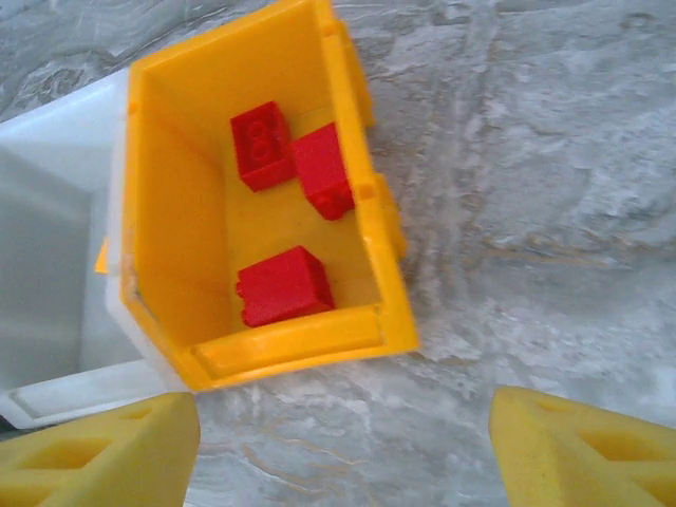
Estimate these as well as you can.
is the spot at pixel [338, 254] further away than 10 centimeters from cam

yes

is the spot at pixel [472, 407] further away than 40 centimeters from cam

no

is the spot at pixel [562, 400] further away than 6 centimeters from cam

yes

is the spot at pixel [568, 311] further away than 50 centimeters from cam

no

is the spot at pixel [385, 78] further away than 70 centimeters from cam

no

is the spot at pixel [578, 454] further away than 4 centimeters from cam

yes

